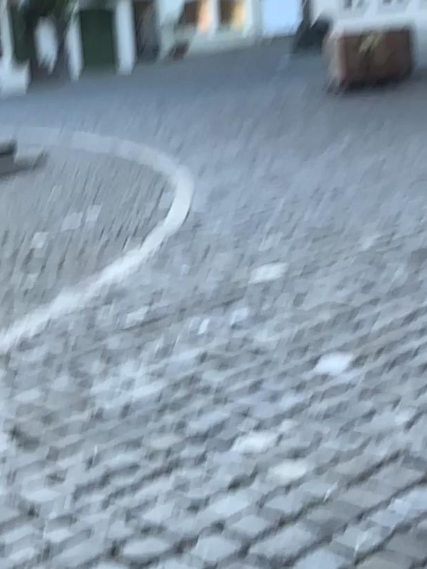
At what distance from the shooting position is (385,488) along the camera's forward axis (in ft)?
10.6

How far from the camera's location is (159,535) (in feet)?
9.92

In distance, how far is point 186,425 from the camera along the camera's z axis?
3.77 m

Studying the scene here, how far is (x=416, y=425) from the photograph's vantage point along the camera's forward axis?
365 cm

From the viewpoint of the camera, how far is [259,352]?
175 inches
